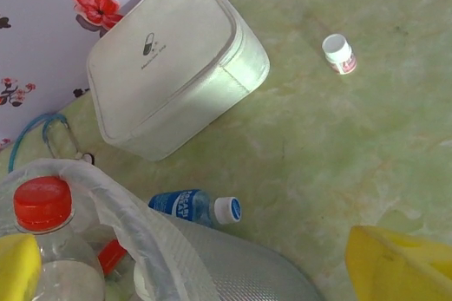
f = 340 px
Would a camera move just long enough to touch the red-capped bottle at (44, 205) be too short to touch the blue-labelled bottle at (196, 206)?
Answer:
Yes.
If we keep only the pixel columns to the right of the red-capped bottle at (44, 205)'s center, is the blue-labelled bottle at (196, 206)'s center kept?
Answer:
Yes.
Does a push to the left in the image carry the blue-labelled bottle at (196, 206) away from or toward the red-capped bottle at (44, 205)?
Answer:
Toward.
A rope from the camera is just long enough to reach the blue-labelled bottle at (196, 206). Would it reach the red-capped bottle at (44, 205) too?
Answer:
Yes.
